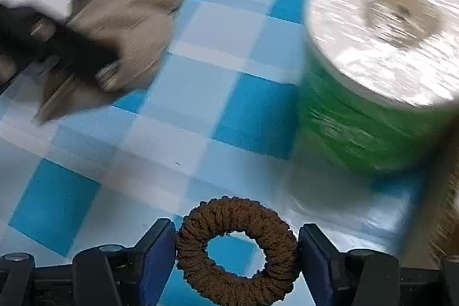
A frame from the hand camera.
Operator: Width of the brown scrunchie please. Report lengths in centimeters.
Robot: 4.3 cm
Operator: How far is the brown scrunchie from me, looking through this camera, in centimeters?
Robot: 14.3 cm
